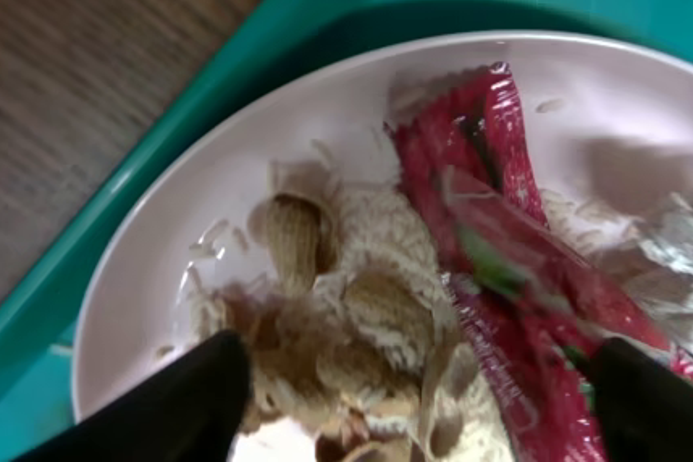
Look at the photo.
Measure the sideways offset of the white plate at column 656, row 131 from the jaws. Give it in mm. Close to 53 mm to the right.
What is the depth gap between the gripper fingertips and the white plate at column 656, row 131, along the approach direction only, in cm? That'd be 3.9 cm.
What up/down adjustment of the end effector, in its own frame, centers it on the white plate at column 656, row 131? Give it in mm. Shift 29 mm up.
